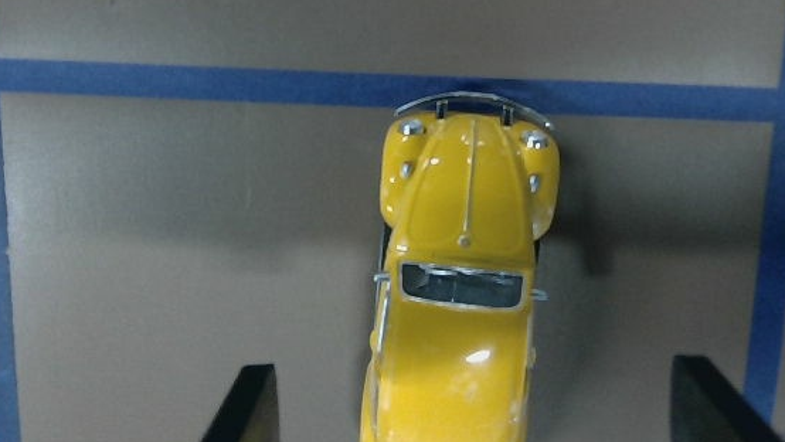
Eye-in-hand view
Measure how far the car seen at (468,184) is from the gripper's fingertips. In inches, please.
1.9
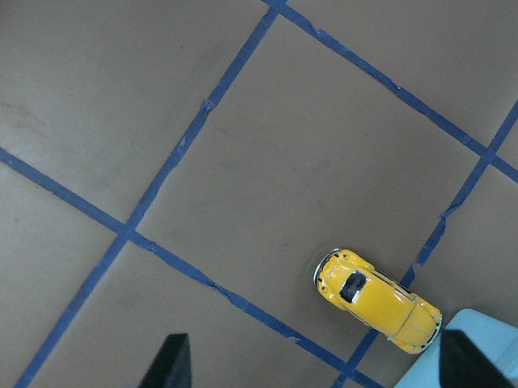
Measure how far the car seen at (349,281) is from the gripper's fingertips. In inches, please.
7.5
